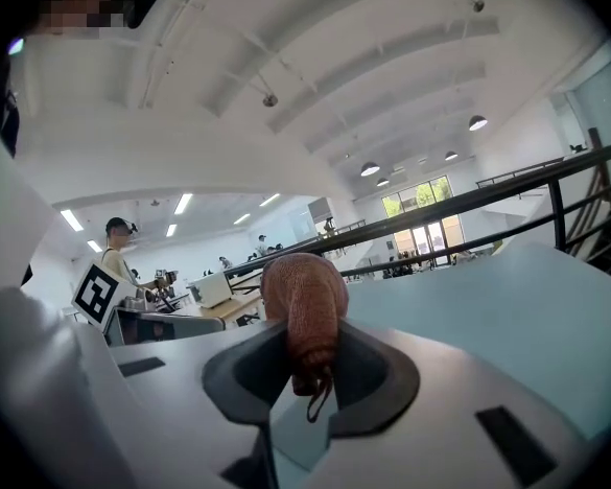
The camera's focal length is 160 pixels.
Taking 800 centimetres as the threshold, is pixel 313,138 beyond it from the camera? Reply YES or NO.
NO

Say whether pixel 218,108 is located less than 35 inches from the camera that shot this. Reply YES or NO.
NO

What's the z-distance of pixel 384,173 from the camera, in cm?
The camera is 538.2 centimetres from pixel 384,173.

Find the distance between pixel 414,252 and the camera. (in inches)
The depth is 222.8 inches.

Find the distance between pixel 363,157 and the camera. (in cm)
478.6 centimetres.

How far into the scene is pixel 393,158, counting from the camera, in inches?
It's 190.0 inches away.

